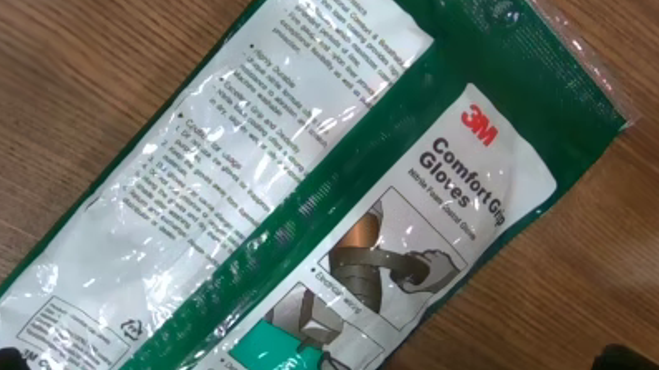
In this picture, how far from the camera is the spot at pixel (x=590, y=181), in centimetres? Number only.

23

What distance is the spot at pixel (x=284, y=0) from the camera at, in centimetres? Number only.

18

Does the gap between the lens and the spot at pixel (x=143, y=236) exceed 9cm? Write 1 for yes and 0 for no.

1

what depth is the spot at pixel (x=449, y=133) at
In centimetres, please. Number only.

20

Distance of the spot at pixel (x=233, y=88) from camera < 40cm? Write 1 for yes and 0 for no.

1

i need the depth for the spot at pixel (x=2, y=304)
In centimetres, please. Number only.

19

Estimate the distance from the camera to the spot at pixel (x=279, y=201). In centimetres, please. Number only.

19

